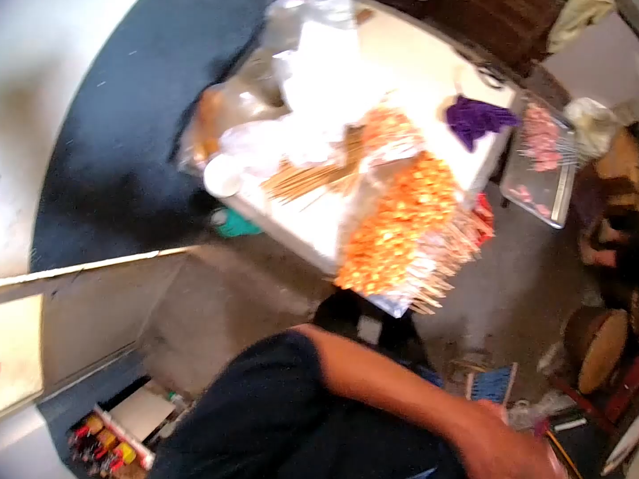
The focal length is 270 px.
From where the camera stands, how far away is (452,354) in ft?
3.694

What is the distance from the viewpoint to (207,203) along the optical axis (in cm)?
105.0

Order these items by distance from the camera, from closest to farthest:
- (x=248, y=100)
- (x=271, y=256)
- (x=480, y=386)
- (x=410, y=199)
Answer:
(x=410, y=199) → (x=248, y=100) → (x=480, y=386) → (x=271, y=256)

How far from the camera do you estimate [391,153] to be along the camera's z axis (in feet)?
2.101

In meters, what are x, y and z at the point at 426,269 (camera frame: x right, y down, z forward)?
(0.281, 0.078, 0.676)

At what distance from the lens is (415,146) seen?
0.647 meters

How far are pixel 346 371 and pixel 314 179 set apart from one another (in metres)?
0.558

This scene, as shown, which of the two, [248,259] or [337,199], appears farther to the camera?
[248,259]

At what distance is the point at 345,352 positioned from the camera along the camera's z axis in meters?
0.261

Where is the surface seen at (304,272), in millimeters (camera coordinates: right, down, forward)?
(-71, 154, 1275)

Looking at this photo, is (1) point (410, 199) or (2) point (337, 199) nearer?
(1) point (410, 199)

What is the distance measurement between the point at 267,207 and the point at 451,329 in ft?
3.267

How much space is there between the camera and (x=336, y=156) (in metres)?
0.696

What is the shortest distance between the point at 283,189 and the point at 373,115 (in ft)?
1.018

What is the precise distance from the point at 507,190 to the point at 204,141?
3.179 ft

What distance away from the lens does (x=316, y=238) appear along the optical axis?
2.374 feet

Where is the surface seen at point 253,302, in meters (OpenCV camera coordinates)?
(-0.335, 0.318, 1.327)

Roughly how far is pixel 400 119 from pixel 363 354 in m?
0.562

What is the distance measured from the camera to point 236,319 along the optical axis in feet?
4.440

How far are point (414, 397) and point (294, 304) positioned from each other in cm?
115.9

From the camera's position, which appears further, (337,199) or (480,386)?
(480,386)

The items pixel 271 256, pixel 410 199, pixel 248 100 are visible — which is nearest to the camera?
pixel 410 199

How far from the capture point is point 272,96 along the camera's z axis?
630mm
